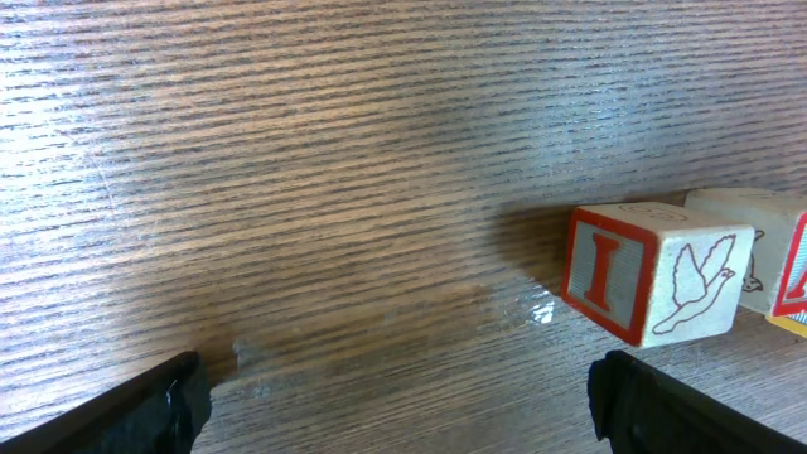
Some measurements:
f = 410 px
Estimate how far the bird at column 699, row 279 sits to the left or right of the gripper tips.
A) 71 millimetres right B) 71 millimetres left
A)
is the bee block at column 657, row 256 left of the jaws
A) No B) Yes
A)
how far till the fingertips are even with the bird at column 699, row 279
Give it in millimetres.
10 millimetres
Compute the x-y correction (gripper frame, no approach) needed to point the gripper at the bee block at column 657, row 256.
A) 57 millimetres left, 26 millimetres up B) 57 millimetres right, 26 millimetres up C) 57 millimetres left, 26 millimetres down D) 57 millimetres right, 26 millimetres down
B)
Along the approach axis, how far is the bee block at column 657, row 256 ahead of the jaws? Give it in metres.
0.009 metres
